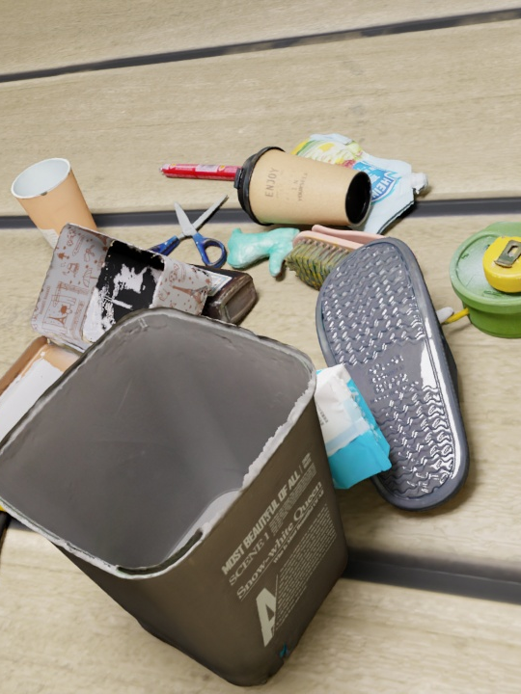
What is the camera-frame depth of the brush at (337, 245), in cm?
93.8
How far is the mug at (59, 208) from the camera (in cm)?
111.4
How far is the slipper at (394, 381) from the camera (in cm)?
80.2
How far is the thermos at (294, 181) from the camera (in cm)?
100.5
